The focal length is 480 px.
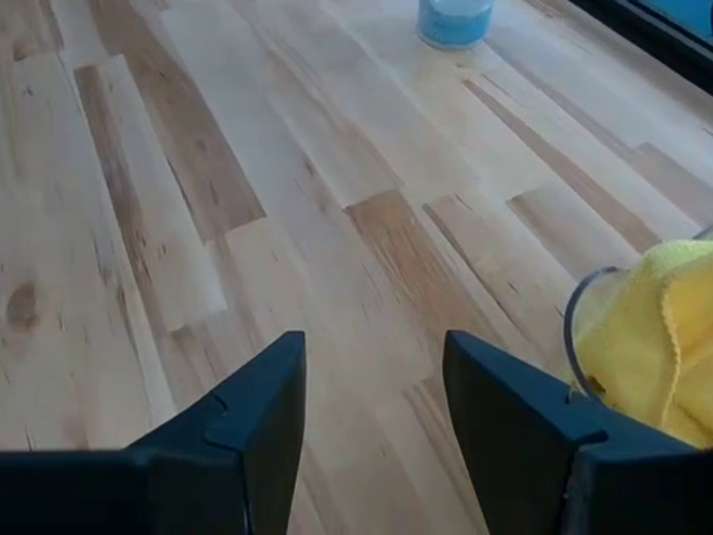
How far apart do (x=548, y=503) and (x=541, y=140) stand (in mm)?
311

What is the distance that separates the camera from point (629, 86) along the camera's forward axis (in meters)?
0.36

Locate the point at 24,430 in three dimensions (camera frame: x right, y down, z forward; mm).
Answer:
(-168, 82, 235)

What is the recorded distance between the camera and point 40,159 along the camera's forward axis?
0.34 m

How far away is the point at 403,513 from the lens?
0.21 metres

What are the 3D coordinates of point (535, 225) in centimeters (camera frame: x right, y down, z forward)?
(10.7, -2.5, 29.6)

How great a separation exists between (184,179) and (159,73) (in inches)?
5.03

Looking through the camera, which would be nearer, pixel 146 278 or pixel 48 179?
pixel 146 278

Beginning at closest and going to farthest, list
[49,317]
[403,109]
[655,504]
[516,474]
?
[655,504], [516,474], [49,317], [403,109]

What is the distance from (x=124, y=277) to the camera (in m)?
0.28

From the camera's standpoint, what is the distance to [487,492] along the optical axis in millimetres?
84

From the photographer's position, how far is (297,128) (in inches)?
13.74

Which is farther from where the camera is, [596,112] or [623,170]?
[596,112]

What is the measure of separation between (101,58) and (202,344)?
0.982 feet

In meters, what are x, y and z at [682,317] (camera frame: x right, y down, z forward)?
(0.106, 0.016, 0.161)

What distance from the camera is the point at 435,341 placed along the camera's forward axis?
0.843 ft

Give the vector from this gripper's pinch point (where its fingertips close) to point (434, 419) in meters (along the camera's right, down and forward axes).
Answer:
(0.031, 0.055, 0.125)

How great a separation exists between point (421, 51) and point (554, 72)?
0.342ft

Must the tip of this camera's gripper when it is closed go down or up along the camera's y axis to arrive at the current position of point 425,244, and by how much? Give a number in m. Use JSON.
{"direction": "up", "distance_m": 0.033}

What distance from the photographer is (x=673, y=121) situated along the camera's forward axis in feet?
1.11

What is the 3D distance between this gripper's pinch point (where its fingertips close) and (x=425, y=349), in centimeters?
14.9

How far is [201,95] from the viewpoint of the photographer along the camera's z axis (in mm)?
374

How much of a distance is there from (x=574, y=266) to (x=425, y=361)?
4.12 inches

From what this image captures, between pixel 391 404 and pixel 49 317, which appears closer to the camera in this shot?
pixel 391 404

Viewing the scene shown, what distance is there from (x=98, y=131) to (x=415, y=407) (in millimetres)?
305

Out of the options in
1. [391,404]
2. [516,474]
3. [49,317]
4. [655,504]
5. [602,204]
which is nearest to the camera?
[655,504]

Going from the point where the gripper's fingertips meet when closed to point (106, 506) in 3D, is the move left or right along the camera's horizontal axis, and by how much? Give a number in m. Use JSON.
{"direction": "left", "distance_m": 0.024}
